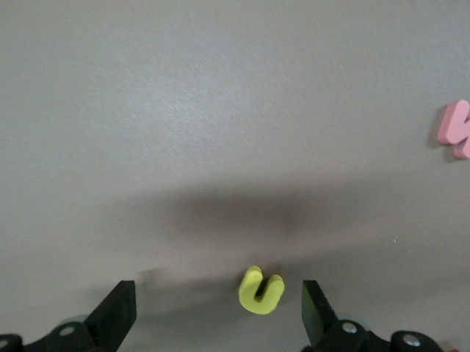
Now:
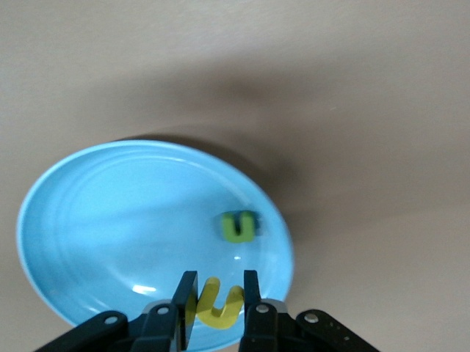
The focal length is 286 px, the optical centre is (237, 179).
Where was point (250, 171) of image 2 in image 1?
out of view
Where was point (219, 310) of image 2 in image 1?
moved
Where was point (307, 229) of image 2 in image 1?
out of view
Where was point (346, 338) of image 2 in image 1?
on the gripper
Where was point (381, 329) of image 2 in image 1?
out of view
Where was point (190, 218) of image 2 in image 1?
out of view
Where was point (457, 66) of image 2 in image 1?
[22, 82]
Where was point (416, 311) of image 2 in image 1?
out of view
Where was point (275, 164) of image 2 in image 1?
out of view
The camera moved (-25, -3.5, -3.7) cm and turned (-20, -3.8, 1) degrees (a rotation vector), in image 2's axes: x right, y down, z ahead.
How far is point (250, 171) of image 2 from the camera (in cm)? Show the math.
Match in image 1: out of view, so can't triangulate
Depth: about 20.7 cm
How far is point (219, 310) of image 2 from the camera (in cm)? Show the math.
Match in image 1: it moved, so can't triangulate
Depth: about 15.4 cm
